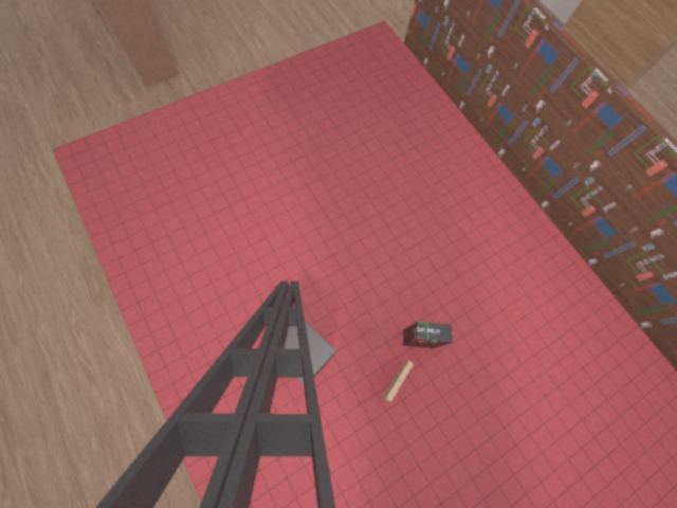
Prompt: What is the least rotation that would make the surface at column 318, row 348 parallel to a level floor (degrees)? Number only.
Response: 0

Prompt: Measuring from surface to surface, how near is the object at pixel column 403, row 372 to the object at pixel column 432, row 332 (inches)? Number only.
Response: 1.0

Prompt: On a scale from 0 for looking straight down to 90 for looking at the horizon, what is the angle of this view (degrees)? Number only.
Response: 20

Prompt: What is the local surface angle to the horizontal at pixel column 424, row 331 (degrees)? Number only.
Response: 0

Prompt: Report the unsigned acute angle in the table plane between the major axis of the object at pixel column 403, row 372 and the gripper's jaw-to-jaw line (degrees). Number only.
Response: 55

